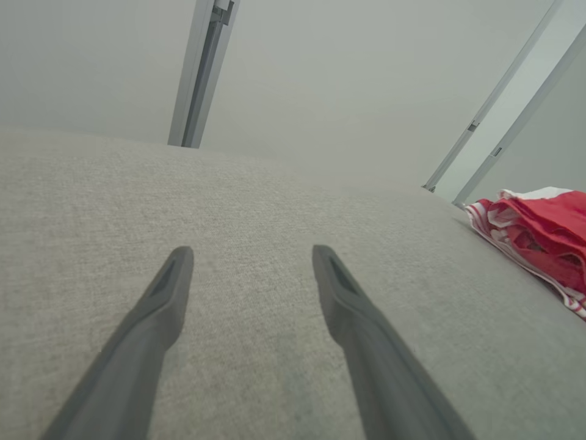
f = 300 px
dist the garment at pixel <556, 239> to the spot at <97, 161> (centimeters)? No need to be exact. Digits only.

42

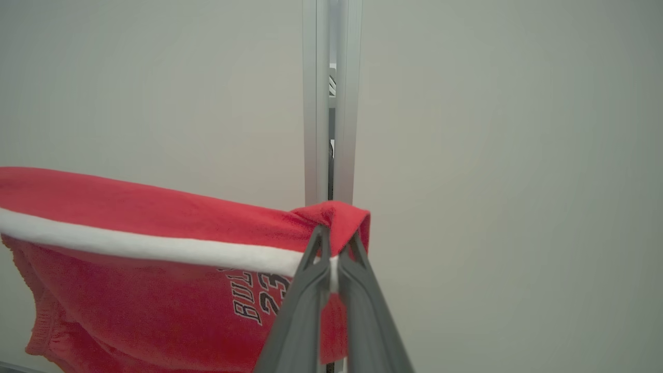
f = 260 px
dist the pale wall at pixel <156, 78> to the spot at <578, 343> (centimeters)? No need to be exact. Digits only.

78

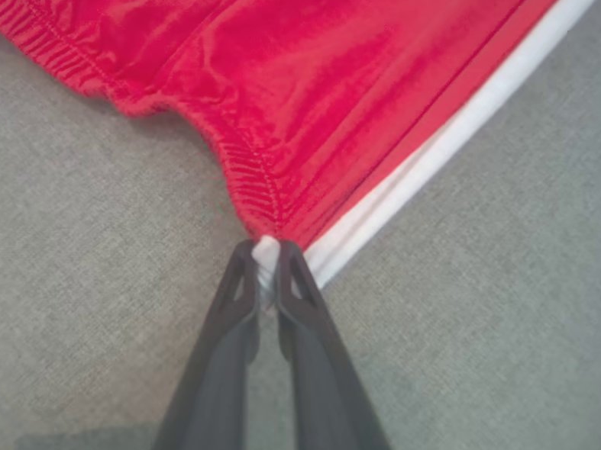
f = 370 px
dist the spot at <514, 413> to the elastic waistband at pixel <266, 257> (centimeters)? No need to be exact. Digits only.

12

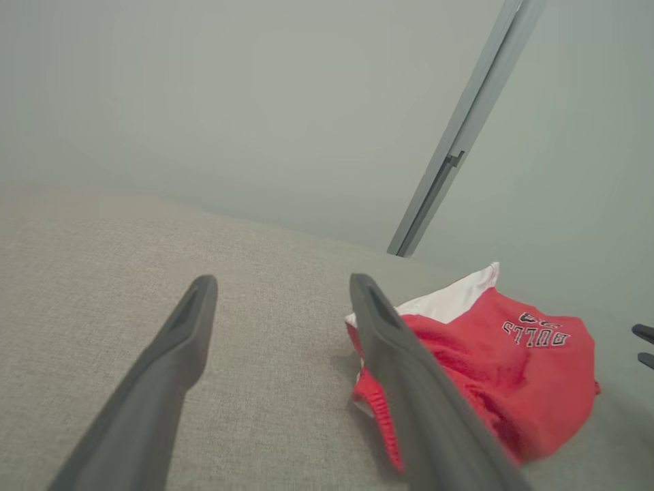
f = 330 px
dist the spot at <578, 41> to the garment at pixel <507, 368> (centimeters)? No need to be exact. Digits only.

69

